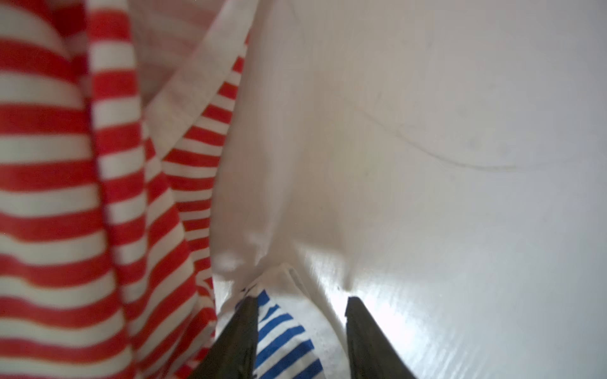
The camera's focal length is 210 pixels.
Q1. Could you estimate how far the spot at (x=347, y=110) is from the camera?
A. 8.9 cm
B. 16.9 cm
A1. A

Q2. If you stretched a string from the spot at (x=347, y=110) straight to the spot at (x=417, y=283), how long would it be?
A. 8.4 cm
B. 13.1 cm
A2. A

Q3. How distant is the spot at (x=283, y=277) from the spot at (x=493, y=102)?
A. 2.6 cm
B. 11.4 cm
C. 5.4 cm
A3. B

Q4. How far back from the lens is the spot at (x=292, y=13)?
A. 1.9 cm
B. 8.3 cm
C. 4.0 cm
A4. B

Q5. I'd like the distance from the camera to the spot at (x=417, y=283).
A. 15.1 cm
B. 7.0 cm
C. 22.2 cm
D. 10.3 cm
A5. D

